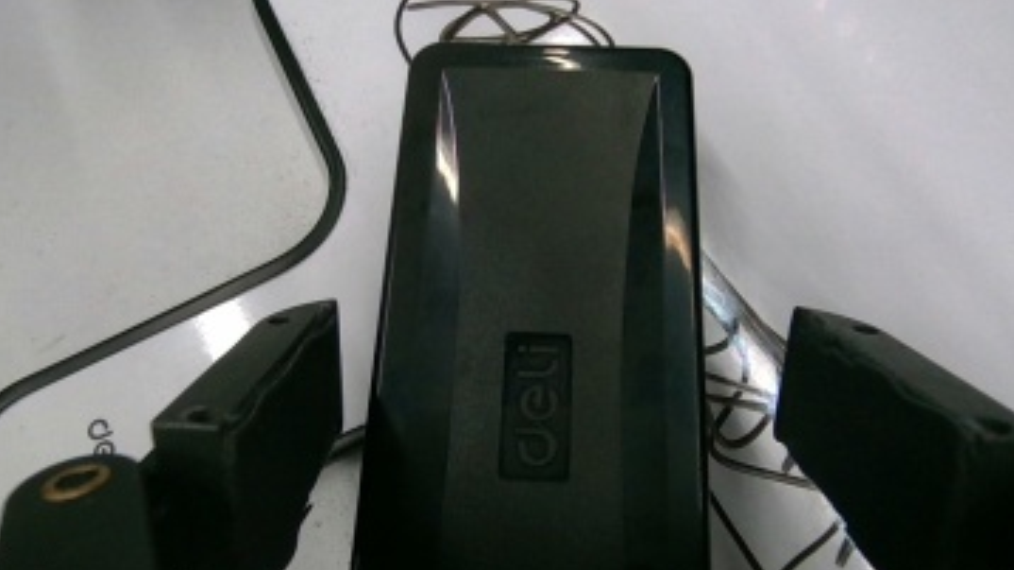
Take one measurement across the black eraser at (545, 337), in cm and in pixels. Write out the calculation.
Actual size ≈ 4.8 cm
Edge pixels: (378, 337), (701, 337)
Size in pixels = 701 - 378 = 323 px
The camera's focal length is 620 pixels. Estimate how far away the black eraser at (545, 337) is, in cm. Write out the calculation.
Distance = focal length × actual size / size in pixels = 620 × 4.8 / 323 = 9.2 cm
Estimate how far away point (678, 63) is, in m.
0.105
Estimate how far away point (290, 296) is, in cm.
12.6
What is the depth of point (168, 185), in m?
0.138
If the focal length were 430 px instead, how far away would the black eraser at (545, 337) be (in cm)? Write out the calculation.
Distance = focal length × actual size / size in pixels = 430 × 4.8 / 323 = 6.4 cm
